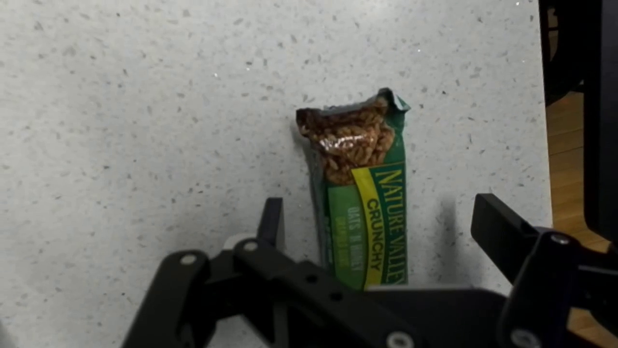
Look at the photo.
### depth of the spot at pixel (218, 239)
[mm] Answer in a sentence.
From the viewpoint of this photo, the spot at pixel (218, 239) is 189 mm away.

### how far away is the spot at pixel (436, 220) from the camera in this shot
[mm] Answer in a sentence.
By my estimate, the spot at pixel (436, 220) is 198 mm from the camera.

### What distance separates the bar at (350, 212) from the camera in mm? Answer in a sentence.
The bar at (350, 212) lies at roughly 167 mm from the camera.

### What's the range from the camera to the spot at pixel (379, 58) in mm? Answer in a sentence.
The z-distance from the camera to the spot at pixel (379, 58) is 171 mm.

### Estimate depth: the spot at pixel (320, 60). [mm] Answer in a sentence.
Relative to the camera, the spot at pixel (320, 60) sits at a depth of 168 mm.

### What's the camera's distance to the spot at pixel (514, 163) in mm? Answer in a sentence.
The camera sees the spot at pixel (514, 163) at a depth of 193 mm.

